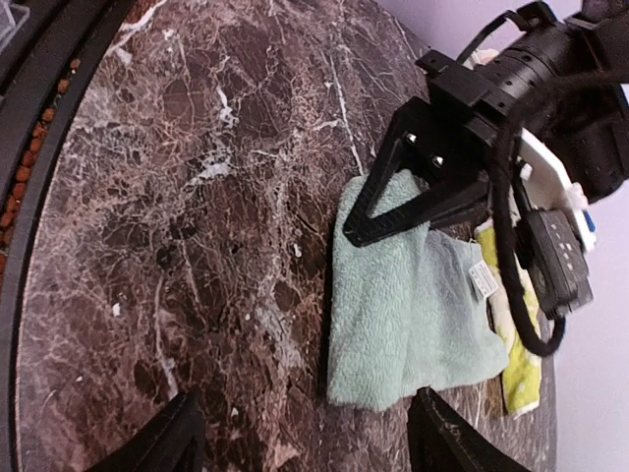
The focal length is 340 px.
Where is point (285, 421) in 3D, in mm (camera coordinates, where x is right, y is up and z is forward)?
(-10, -94, 154)

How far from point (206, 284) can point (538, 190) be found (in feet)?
0.574

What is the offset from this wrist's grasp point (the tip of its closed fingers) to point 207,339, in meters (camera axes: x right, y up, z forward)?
(-0.045, 0.005, 0.052)

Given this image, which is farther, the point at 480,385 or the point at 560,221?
the point at 480,385

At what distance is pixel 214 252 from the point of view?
16.2cm

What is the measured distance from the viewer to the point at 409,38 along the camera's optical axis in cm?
48.6

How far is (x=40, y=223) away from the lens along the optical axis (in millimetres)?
113

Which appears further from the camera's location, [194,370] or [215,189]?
[215,189]

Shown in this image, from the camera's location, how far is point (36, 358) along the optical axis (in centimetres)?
9.7

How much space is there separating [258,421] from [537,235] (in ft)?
0.521

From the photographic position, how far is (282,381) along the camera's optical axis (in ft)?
0.530

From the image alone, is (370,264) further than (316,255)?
No

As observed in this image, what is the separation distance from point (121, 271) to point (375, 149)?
0.227 metres

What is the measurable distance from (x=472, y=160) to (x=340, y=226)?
0.082 metres

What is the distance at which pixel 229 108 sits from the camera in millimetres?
197

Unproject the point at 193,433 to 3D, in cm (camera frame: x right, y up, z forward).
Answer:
(-3.0, -5.3, 7.7)

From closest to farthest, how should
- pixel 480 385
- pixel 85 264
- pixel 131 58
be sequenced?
pixel 85 264, pixel 131 58, pixel 480 385

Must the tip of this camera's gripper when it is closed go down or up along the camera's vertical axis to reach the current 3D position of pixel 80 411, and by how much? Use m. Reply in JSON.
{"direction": "down", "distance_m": 0.017}

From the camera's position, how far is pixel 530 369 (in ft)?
0.908

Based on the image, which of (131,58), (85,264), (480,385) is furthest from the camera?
(480,385)

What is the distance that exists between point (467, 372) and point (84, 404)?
26.8 cm

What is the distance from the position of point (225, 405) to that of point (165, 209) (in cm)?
9.7

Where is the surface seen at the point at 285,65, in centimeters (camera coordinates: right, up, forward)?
(-1.6, 13.8, 24.7)

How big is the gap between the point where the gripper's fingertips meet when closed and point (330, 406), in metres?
0.092

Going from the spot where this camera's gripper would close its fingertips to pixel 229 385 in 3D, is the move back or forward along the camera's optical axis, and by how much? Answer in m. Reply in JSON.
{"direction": "forward", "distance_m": 0.050}

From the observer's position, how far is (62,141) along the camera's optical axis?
0.128 metres

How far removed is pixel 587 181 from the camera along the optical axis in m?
0.174
